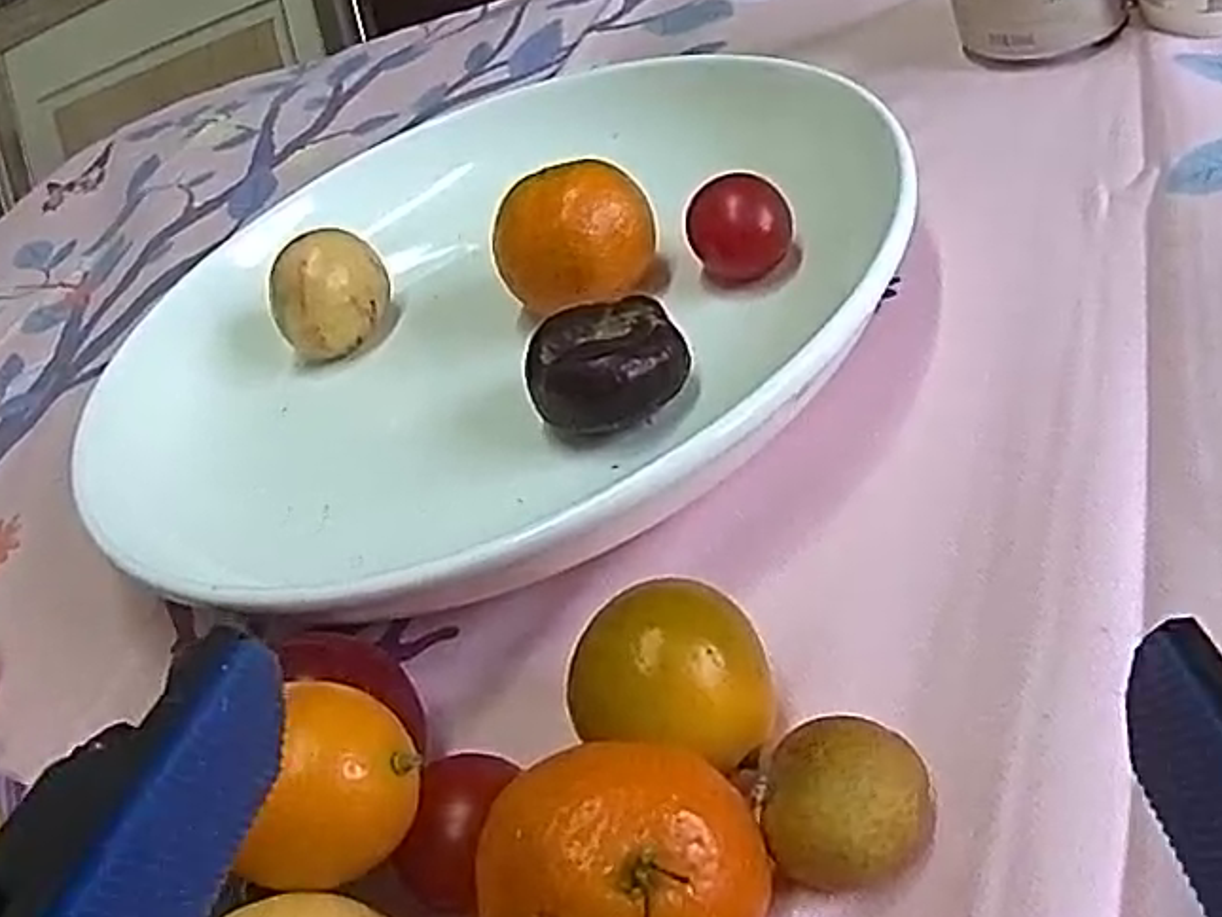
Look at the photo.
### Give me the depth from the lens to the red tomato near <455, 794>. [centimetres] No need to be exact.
19cm

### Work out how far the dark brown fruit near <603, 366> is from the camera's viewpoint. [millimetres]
278mm

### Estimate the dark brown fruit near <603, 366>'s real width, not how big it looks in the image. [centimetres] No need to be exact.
4cm

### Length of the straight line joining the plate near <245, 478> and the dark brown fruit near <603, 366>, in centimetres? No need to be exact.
12cm

